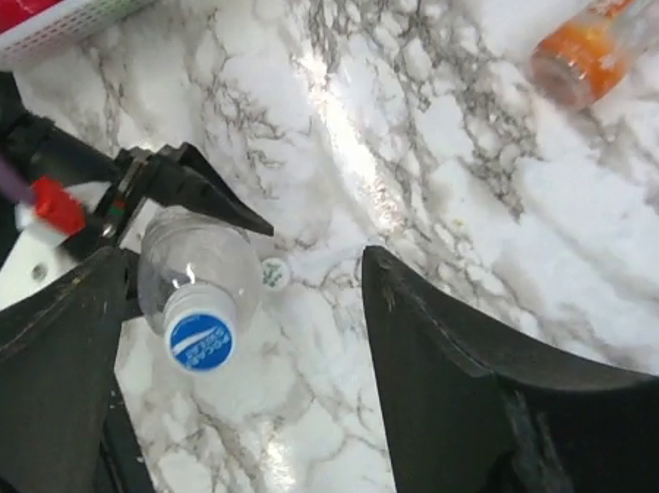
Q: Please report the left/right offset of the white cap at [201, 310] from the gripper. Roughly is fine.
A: 0.02 m to the left
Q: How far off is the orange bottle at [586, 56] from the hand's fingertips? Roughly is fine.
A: Roughly 0.39 m
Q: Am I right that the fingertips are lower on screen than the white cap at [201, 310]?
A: No
